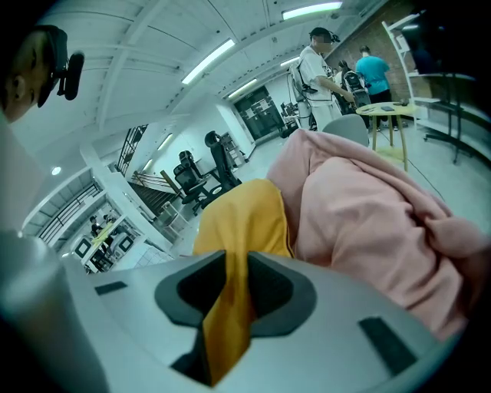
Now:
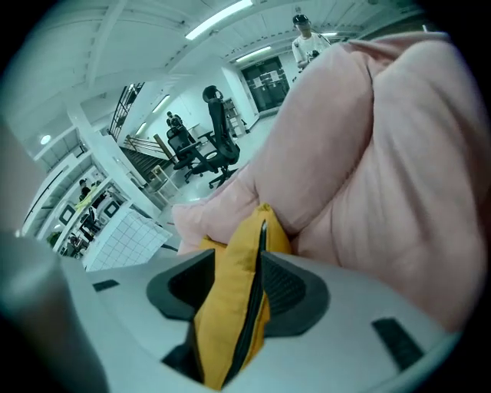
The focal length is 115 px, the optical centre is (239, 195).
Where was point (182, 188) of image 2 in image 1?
[191, 221]
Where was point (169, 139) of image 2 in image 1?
[175, 176]
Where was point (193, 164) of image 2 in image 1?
[200, 197]
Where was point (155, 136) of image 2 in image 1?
[161, 172]
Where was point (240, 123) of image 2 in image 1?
[239, 154]
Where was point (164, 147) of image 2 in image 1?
[171, 182]
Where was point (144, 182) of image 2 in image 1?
[153, 216]
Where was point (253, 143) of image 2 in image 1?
[253, 172]
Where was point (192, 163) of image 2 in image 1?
[199, 197]
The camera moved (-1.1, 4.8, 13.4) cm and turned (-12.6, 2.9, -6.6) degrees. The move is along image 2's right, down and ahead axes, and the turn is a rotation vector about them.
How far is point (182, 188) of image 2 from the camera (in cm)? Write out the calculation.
Same point in image 1: (191, 221)
Lens distortion: small
Without the rotation = (191, 221) rotated by (12.6, -2.9, 6.6) degrees = (184, 190)
Parallax in x = 184 - 182 = 2 px, too small to triangulate
Depth ~ 223.0 cm
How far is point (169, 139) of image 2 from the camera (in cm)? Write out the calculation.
Same point in image 1: (175, 176)
Lens distortion: too large to triangulate
Depth ~ 219.6 cm
